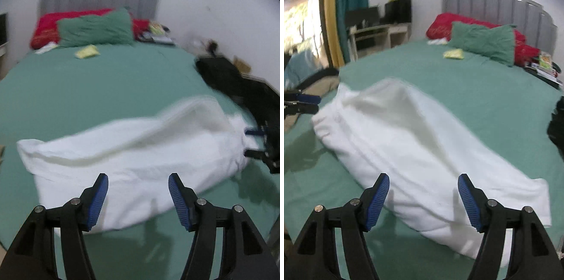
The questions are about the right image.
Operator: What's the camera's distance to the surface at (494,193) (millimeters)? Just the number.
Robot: 152
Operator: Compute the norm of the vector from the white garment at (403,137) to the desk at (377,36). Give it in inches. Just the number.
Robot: 80.8
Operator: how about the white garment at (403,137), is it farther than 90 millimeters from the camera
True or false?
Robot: true
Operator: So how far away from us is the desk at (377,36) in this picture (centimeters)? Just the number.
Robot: 142.9
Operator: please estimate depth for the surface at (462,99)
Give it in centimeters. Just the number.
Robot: 34.1
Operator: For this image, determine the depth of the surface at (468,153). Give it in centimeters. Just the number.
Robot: 19.0
